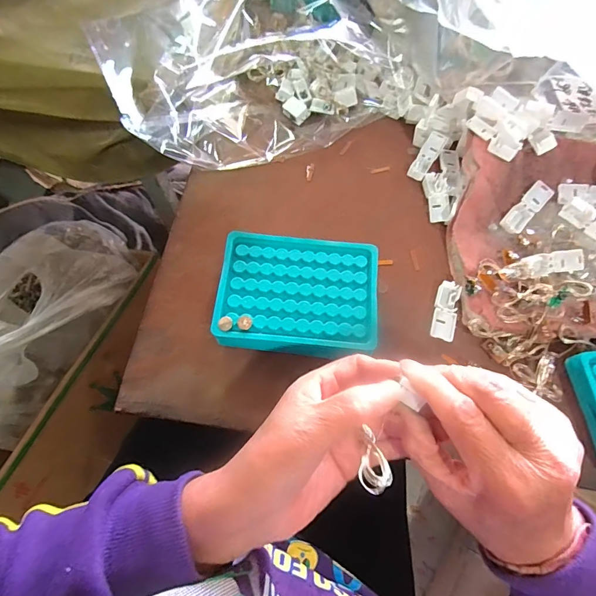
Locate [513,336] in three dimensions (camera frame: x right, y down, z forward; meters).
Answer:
(0.191, 0.034, 0.343)

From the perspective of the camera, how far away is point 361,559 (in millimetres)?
491

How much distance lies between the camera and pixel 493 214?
15.05 inches

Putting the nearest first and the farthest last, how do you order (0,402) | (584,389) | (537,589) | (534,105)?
(537,589) < (584,389) < (534,105) < (0,402)

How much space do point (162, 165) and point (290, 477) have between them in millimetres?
501

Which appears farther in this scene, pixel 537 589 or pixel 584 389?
pixel 584 389

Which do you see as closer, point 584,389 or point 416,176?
point 584,389

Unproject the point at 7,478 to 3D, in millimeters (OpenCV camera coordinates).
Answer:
(-371, 231, 494)

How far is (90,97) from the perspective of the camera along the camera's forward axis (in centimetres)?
41.9

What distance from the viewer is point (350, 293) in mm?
328

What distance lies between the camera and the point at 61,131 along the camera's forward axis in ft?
1.622

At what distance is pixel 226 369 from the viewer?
329 mm

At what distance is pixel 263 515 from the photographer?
21.2 centimetres

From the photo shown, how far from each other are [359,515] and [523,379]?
0.313 m

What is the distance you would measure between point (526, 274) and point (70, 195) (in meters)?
0.851

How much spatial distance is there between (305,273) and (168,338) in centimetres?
13.3

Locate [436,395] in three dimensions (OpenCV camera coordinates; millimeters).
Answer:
(70, 49, 195)

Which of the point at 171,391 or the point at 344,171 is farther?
the point at 344,171

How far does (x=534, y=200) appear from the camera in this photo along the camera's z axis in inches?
14.61

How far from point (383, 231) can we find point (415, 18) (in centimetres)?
22.2

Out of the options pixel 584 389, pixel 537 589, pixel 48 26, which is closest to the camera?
pixel 537 589

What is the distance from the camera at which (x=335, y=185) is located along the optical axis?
41.3 centimetres

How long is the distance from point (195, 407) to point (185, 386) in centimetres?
2.0
